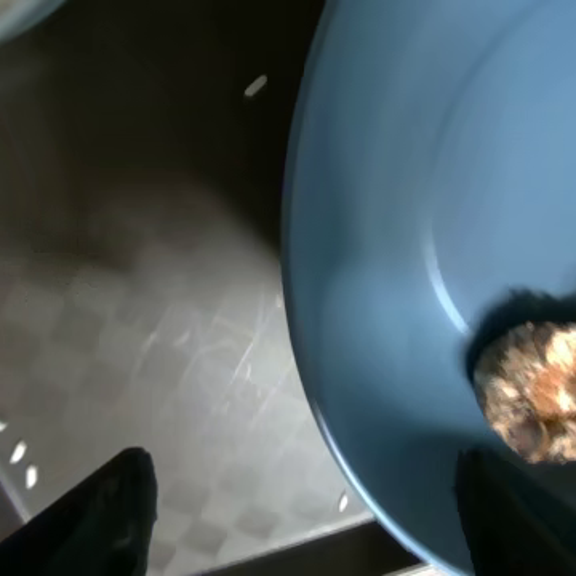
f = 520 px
[request] How far above or below the gripper's pointing line does the large blue dish at pixel 544,141 sit in the in-hand camera in centimetres? Use a full sentence.
[reply] In the end effector frame, the vertical misalignment between the approach axis and the large blue dish at pixel 544,141 is 4.7 centimetres up.
[request] How far from the camera would you say the large blue dish at pixel 544,141 is in centimetres? Use a full sentence.
[reply] Seen from the camera, the large blue dish at pixel 544,141 lies at a depth of 13.6 centimetres.
[request] I'm aiming for the large blue dish at pixel 544,141: left or right from here? Use a full sentence.
[reply] Aligning the TCP with the large blue dish at pixel 544,141 requires a shift to the right.
